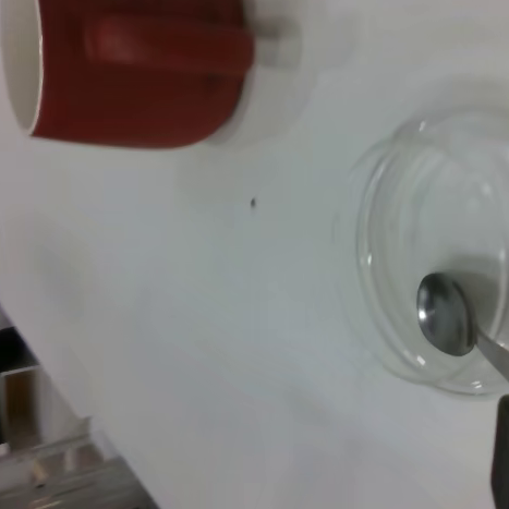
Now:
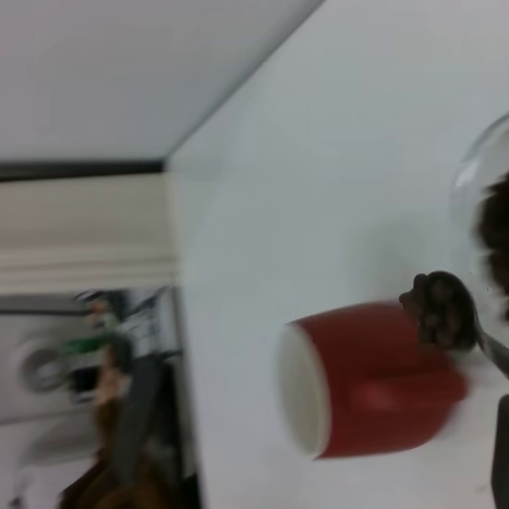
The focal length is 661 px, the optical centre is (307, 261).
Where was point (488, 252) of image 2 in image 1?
out of view
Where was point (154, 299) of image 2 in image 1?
out of view
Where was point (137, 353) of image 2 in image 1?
out of view
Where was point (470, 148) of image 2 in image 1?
out of view
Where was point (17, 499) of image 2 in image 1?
out of view
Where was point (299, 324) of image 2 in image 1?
out of view
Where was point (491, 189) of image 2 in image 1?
out of view
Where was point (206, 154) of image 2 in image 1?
out of view
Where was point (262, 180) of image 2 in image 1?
out of view
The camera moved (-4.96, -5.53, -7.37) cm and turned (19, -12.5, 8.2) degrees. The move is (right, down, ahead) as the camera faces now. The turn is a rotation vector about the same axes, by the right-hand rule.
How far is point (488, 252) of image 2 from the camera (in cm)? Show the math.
Match in image 1: out of view, so can't triangulate
Depth ≈ 25.6 cm
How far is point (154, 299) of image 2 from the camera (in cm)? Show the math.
Match in image 1: out of view, so can't triangulate
Depth ≈ 154.5 cm
